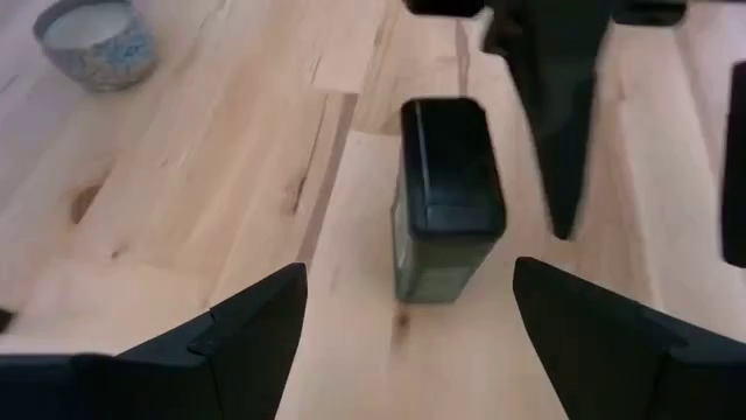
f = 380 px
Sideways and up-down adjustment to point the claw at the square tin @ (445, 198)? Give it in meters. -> 0.012 meters to the right / 0.019 meters up.
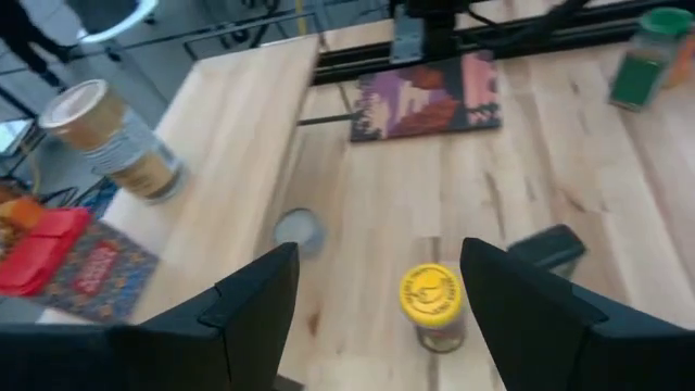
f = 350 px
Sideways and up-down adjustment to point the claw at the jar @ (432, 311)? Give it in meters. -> 0.050 meters to the right / 0.111 meters down.
